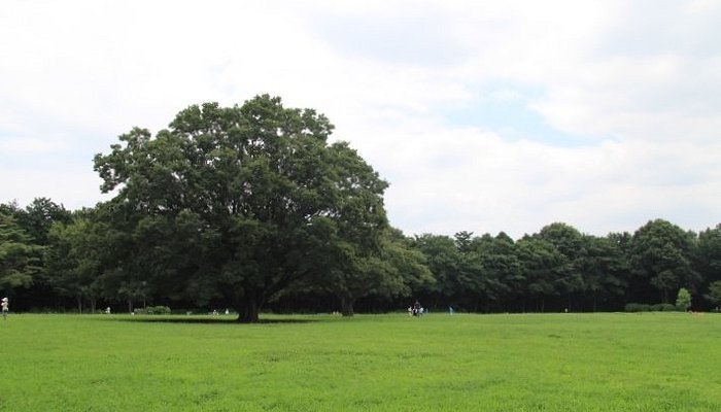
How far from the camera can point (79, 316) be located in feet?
174

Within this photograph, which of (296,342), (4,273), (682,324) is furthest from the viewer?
(4,273)

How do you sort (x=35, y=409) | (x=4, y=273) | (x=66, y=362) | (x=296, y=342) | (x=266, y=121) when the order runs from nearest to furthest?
(x=35, y=409) < (x=66, y=362) < (x=296, y=342) < (x=266, y=121) < (x=4, y=273)

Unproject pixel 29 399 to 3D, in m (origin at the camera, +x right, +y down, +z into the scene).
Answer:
(-5.81, 3.39, 11.84)

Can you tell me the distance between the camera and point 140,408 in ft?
36.3

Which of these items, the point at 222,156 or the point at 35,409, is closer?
the point at 35,409

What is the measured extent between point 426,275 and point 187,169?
106ft

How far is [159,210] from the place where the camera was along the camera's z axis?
43.4 metres

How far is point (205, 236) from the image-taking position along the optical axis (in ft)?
133

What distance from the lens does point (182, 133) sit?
45.7m

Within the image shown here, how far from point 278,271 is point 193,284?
6.23m

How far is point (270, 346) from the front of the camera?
21.1 meters

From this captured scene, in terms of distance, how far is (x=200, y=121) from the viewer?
4559 cm

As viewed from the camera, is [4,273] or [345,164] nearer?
[345,164]

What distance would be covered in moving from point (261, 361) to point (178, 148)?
28.1 m

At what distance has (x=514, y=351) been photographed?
64.4ft

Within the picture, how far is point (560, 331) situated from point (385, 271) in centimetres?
2492

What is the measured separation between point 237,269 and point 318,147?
31.7ft

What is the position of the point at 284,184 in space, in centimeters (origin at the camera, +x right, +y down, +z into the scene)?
(-469, -131, 4184)

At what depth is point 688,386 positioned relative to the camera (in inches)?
508

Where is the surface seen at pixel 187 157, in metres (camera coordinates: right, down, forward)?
(-11.34, -3.22, 44.38)

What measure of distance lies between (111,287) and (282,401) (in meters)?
37.4
